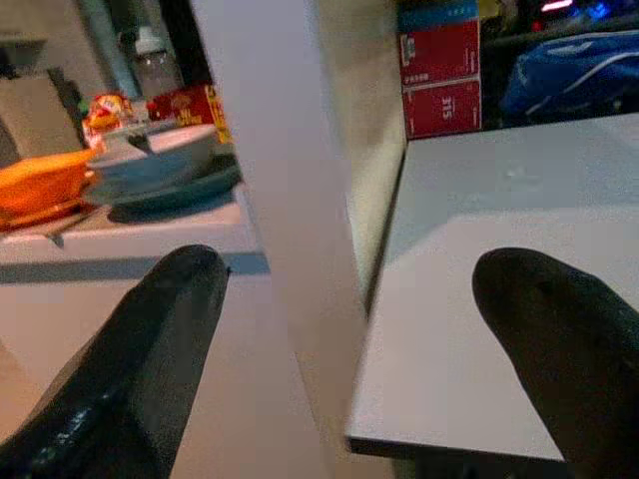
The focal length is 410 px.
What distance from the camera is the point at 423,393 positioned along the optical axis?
251 mm

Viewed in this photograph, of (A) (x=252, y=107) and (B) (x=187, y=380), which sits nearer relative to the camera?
(B) (x=187, y=380)

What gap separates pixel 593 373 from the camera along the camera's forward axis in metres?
0.065

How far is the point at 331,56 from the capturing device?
0.311m

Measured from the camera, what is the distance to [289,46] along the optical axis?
28.8 centimetres

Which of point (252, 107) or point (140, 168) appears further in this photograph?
point (140, 168)

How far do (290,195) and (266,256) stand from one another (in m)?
0.077

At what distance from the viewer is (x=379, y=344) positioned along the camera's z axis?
0.298 m

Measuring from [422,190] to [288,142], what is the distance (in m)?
0.286

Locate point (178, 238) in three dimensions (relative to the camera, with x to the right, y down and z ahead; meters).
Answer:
(-0.147, 0.002, 0.419)

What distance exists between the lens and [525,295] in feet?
0.268

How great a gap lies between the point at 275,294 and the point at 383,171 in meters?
0.216

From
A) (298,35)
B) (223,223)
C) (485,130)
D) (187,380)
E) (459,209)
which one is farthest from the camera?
(485,130)

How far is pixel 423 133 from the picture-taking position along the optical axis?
81.8 cm

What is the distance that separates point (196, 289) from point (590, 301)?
7.2 centimetres

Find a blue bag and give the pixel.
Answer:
(570, 74)

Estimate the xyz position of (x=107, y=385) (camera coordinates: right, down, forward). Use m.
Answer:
(-0.029, 0.020, 0.055)

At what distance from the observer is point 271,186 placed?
35.1cm
